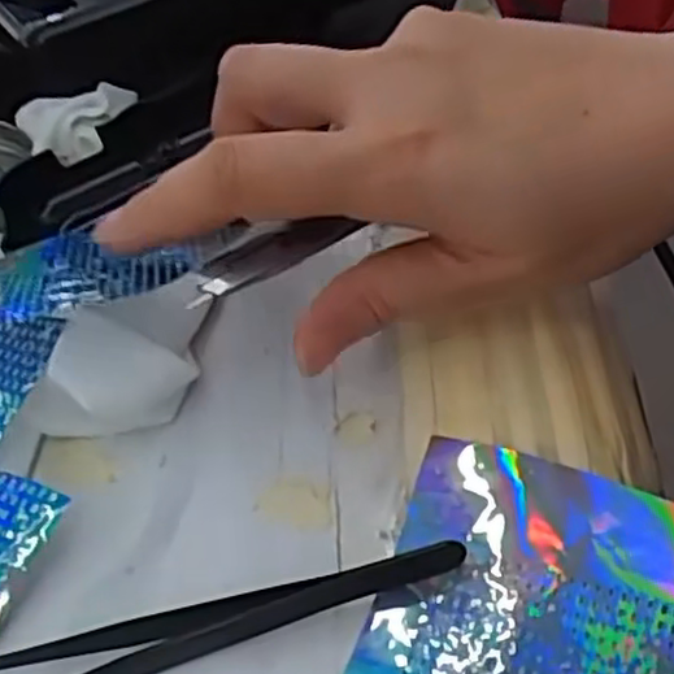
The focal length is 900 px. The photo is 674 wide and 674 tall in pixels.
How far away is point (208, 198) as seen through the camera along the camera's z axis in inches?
8.80

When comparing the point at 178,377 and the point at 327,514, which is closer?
the point at 327,514

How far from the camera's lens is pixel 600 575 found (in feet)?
0.652

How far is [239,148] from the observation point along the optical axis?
8.69 inches

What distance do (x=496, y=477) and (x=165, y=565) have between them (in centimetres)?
8.4

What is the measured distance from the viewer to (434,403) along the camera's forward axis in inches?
9.42

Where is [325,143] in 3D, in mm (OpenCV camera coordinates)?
(-2, -45, 222)

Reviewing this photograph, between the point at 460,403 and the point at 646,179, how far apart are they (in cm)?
7.2

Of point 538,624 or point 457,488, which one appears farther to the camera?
point 457,488

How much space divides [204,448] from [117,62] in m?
0.178

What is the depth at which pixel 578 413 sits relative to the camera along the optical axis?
23.3 cm

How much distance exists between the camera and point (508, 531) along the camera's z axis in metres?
0.208

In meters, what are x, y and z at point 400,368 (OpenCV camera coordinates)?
(0.018, 0.009, 0.252)

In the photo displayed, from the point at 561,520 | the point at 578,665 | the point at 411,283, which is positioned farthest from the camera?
the point at 411,283

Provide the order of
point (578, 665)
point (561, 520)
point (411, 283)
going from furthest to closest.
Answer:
point (411, 283), point (561, 520), point (578, 665)

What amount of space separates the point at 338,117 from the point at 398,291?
0.148ft

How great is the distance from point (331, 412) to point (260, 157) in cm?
7.1

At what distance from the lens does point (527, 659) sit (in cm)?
18.6

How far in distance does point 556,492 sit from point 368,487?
0.158 ft

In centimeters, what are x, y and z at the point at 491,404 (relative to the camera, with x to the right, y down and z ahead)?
(4.1, 1.8, 23.6)

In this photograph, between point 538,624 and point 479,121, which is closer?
point 538,624

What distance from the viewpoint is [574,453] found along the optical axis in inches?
8.82

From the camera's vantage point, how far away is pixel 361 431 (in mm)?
244
